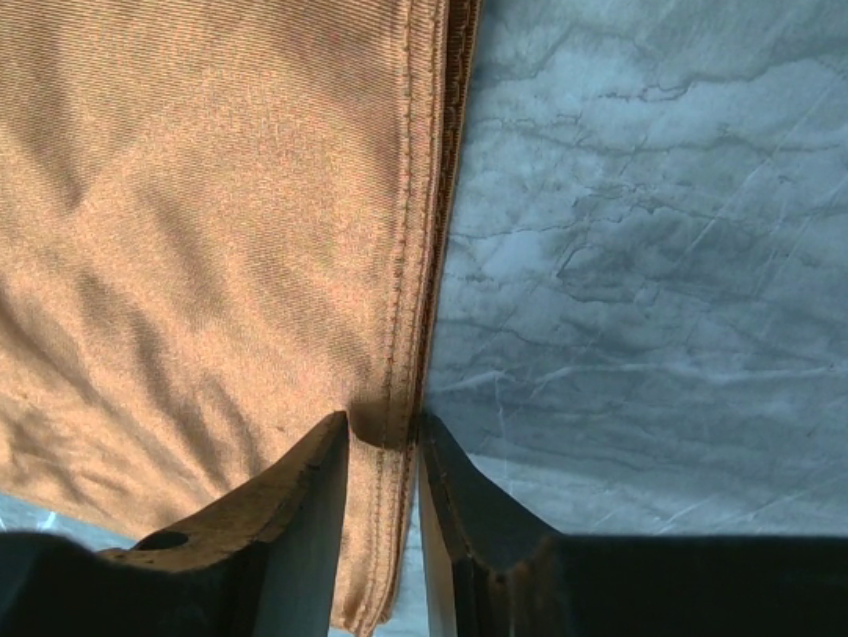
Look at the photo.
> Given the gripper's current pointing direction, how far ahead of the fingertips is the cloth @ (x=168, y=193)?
2.8 cm from the fingertips.
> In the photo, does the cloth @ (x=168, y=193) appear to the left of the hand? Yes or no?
yes
